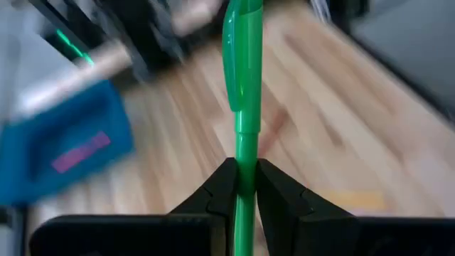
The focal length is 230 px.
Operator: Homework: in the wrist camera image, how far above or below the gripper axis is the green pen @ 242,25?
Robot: 63 mm up.
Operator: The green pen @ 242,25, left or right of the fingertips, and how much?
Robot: 5 mm to the left.
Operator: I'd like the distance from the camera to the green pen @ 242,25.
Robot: 91 mm.
